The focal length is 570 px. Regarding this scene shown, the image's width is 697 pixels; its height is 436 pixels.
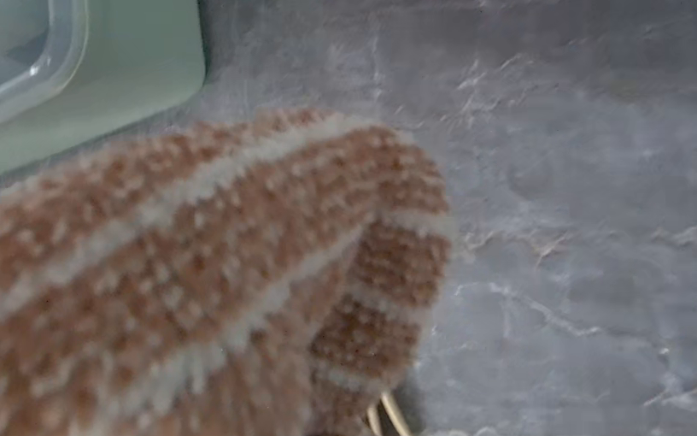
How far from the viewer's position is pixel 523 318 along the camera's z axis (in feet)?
0.834

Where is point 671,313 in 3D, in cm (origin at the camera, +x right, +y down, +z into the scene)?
(9.9, 2.6, 23.8)

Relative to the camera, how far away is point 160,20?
0.264m

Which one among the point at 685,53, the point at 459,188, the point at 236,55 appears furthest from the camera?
the point at 236,55

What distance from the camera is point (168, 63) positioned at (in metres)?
0.269

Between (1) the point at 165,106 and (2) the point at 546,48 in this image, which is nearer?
(2) the point at 546,48

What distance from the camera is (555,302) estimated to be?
0.250m

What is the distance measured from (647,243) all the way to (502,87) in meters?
0.068

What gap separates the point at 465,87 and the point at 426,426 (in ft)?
0.424

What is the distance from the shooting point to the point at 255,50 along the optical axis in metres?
0.299

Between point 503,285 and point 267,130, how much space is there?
7.80 inches

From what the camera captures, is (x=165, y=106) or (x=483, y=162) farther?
(x=165, y=106)

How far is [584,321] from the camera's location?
0.811ft

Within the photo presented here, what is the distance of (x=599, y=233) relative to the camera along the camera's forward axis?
24.5 centimetres

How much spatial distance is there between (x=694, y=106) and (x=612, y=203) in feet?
0.126

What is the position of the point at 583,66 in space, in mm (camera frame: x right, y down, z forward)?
(82, -54, 247)

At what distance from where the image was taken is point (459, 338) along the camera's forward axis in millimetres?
262

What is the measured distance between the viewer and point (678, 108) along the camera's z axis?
0.237 m

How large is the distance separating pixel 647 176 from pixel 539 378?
7.6cm

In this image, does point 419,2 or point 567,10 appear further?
point 419,2

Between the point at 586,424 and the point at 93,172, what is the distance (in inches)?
9.00

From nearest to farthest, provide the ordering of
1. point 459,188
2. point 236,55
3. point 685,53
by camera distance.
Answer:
1. point 685,53
2. point 459,188
3. point 236,55

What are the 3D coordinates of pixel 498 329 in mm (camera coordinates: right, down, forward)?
(52, 37, 258)
